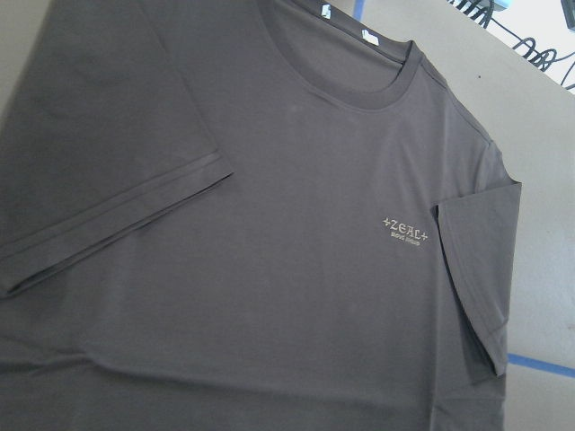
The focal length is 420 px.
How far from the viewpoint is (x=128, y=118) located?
0.956ft

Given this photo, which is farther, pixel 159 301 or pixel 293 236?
pixel 293 236

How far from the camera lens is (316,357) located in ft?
1.073

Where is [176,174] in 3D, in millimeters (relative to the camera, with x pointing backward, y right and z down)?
(-301, -80, -31)

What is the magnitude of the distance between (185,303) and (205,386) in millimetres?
57

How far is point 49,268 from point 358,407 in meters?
0.249

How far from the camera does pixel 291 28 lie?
1.256 feet

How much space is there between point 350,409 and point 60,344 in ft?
0.714

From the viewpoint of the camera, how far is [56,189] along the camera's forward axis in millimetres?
260

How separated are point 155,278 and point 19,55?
0.553 ft

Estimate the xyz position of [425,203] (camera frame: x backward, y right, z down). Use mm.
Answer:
(-423, 139, -15)

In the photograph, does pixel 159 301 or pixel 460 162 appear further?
pixel 460 162

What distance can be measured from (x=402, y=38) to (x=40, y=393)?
1.495 ft

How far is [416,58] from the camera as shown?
0.458 meters

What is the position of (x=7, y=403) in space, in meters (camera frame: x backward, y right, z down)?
(-0.228, -0.154, 0.102)

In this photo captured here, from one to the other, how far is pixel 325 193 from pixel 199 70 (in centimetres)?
14.3

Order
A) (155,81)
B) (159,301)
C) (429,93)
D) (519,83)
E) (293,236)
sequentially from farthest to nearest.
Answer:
1. (519,83)
2. (429,93)
3. (293,236)
4. (155,81)
5. (159,301)

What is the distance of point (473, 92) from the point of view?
50.1cm

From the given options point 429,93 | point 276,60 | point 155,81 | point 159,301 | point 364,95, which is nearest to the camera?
point 159,301

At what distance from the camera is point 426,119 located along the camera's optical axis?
44.9cm

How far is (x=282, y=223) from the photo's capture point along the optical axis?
0.336 m

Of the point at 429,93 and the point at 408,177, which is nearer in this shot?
the point at 408,177

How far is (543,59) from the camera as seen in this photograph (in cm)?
68.2
